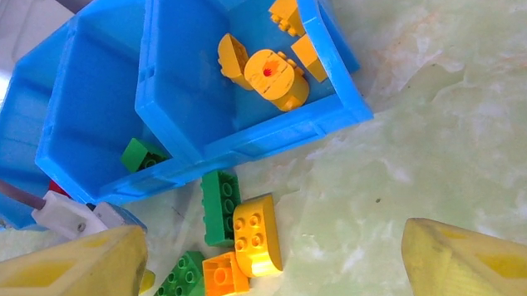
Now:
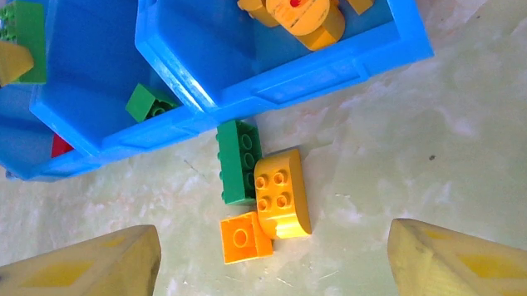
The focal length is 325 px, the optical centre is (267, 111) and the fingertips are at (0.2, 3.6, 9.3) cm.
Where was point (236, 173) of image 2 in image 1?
[217, 217]
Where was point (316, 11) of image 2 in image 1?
[283, 80]
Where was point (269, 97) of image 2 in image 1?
[245, 151]
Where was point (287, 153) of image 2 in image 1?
[262, 199]
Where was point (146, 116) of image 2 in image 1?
[139, 167]
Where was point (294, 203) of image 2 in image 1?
[267, 242]
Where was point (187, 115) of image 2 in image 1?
[176, 166]
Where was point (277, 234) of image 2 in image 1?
[252, 273]
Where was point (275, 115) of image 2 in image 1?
[252, 166]
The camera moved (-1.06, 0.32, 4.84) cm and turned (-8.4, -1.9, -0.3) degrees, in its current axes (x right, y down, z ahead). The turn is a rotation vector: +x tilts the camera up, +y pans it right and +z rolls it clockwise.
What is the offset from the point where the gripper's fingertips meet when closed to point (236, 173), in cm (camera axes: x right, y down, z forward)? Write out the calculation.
Same point in image 1: (217, 217)
Lens distortion: small
With the camera's turn undone = (217, 217) rotated by (8.4, 1.9, 0.3) degrees = (229, 166)
Parallax in x = 229 − 236 = -7 px, too small to triangulate
Depth ≈ 24.1 cm
Right of the camera = (x − centre x) × depth ÷ focal length = (236 − 267) × 24.1 ÷ 325 = -2.3 cm
Down from the camera = (y − centre y) × depth ÷ focal length = (173 − 111) × 24.1 ÷ 325 = 4.6 cm
Offset = (right, down, depth) − fingertips = (-2.3, 4.6, 24.1) − (0.2, 3.6, 9.3) = (-2.5, 1.0, 14.8) cm
Between the fingers? no
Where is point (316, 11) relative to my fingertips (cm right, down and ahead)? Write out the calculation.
Same point in image 1: (283, 80)
Lens distortion: small
With the camera's turn undone = (283, 80) rotated by (8.4, 1.9, 0.3) degrees = (295, 31)
Parallax in x = 295 − 316 = -21 px
Pixels from centre = 295 − 267 = 28 px
Depth = (focal length × move right − pixels from centre × move ahead) ÷ parallax = (325 × (-1.06) − 28 × 4.84) ÷ (-21) = (-344.5 − 135.52) ÷ (-21) = -480.02 ÷ (-21) = 22.9 cm
Right of the camera = (x − centre x) × depth ÷ focal length = (316 − 267) × 22.9 ÷ 325 = 3.5 cm
Down from the camera = (y − centre y) × depth ÷ focal length = (11 − 111) × 22.9 ÷ 325 = -7.0 cm
Offset = (right, down, depth) − fingertips = (3.5, -7.0, 22.9) − (0.2, 3.6, 9.3) = (3.3, -10.6, 13.6) cm
Between the fingers? no
